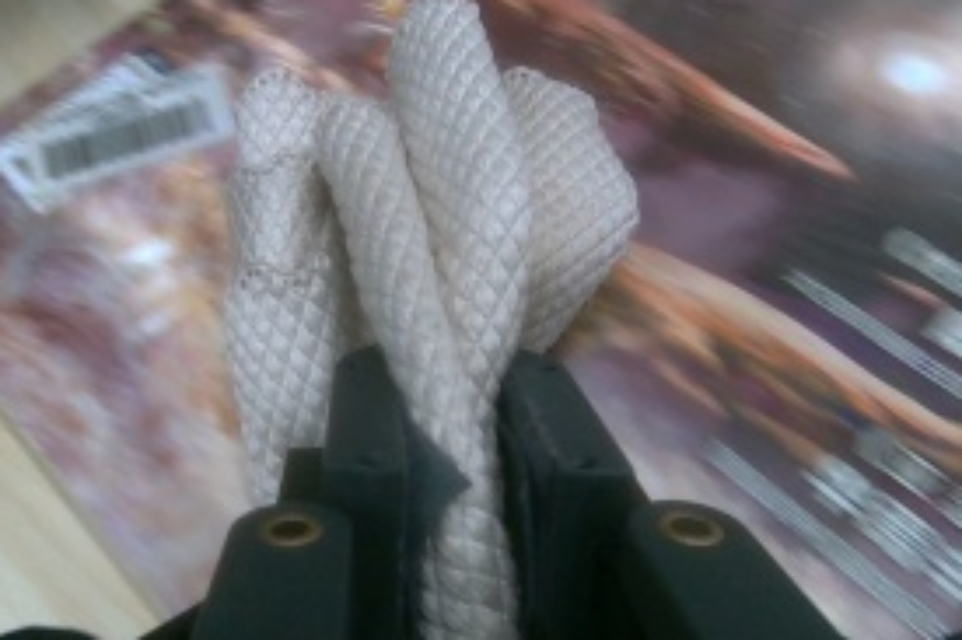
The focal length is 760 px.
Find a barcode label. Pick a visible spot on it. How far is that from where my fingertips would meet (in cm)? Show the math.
Where the fingertips would meet: pixel (433, 401), depth ~ 11.2 cm
Barcode label: pixel (141, 120), depth ~ 14.4 cm
Ahead = object depth - fingertip depth = 14.4 - 11.2 = 3.2 cm
Right of the fingertips ~ -5.3 cm
Down from the fingertips ~ -5.1 cm
Total distance = sqrt(ahead**2 + right**2 + down**2) = sqrt(3.2**2 + (-5.3)**2 + (-5.1)**2) = 8.0 cm
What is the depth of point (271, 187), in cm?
9.6
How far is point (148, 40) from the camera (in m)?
0.15
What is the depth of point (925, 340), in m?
0.12
